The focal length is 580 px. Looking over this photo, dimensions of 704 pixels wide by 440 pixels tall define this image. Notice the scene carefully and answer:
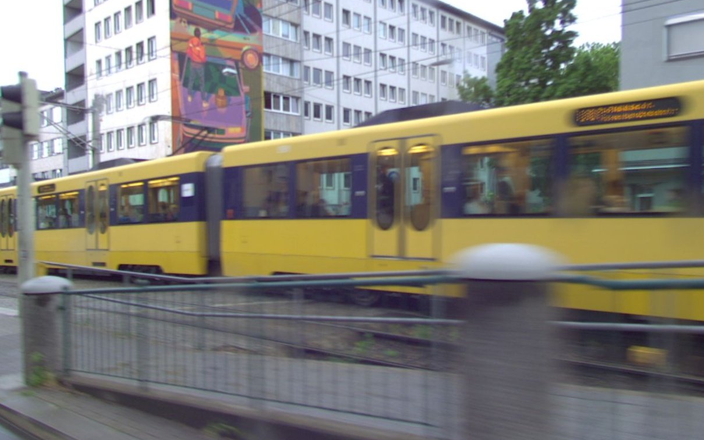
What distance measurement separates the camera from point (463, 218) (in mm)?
9540

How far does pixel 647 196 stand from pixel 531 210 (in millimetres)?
3028

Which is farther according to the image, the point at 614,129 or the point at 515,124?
the point at 515,124

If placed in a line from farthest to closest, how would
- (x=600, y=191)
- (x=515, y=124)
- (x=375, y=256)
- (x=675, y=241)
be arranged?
(x=375, y=256)
(x=515, y=124)
(x=600, y=191)
(x=675, y=241)

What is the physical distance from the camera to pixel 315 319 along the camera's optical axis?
10.7 meters

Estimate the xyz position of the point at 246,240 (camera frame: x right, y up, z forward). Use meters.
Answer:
(-2.38, -0.44, 12.90)

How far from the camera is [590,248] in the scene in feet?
27.2

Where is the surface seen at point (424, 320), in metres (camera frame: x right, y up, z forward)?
(1.33, -1.82, 10.84)

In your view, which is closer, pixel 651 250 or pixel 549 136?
pixel 651 250

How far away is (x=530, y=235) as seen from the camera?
28.9 feet

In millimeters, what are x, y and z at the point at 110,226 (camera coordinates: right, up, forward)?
(-7789, -205, 18356)

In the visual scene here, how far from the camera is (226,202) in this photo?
543 inches

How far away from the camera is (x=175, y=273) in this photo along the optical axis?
14.7m

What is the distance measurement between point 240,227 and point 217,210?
1183mm

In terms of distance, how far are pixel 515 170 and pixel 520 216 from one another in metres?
2.19

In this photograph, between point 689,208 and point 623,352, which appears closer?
point 689,208

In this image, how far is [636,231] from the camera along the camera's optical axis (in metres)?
7.88

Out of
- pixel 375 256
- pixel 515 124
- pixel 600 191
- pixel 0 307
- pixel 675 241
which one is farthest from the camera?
pixel 0 307

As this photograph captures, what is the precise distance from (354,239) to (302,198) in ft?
12.8

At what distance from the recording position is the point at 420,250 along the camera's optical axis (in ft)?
32.9

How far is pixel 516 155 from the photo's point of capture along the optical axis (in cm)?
1101

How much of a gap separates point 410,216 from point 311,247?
94.8 inches

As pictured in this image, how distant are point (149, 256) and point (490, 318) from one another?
9751 mm
